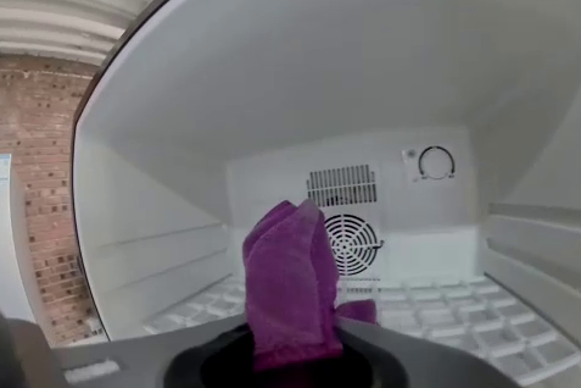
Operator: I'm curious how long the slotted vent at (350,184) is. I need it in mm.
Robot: 85 millimeters
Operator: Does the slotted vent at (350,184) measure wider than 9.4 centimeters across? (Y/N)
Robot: N
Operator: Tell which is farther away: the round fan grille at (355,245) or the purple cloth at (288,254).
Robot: The round fan grille
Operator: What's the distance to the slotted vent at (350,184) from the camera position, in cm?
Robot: 21.8 centimeters
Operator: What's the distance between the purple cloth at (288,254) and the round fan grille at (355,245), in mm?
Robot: 150 millimeters
